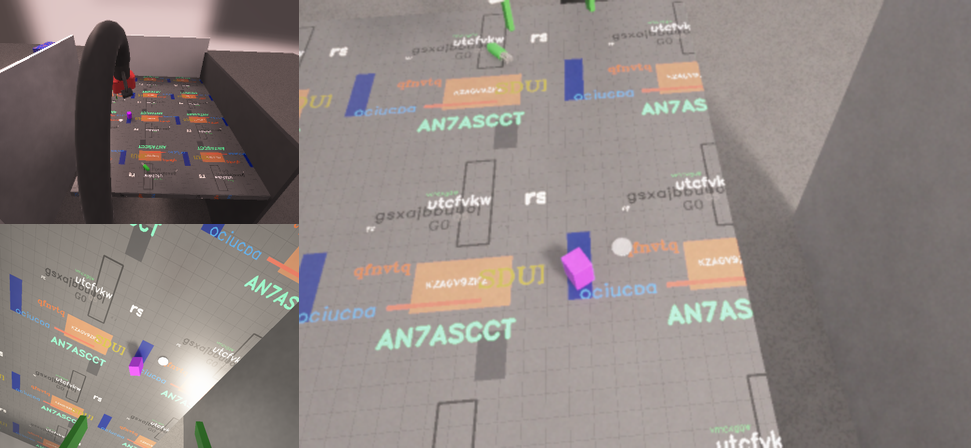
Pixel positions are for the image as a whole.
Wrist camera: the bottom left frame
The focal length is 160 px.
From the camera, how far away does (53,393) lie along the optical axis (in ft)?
1.551

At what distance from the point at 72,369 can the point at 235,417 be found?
696 mm

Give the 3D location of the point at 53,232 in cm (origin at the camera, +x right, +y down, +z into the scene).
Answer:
(-15.7, -16.9, 26.3)

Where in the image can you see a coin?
(163, 361)

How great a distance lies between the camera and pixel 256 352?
0.763 metres

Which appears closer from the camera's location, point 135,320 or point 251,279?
point 251,279

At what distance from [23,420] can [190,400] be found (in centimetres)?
60.4

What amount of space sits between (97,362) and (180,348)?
0.645 feet

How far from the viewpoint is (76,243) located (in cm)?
26.4

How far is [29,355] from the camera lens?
0.412 m

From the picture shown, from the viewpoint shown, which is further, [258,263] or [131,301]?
[131,301]

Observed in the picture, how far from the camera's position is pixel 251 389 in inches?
27.20

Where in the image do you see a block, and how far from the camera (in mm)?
[136,366], 322 mm

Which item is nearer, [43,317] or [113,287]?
[113,287]

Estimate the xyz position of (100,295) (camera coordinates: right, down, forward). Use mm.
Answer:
(-92, -76, 300)

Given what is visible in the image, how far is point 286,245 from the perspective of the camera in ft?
0.714

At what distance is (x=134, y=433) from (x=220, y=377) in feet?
1.068

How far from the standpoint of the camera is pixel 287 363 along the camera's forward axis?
1.944 feet

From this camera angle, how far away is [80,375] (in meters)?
0.412
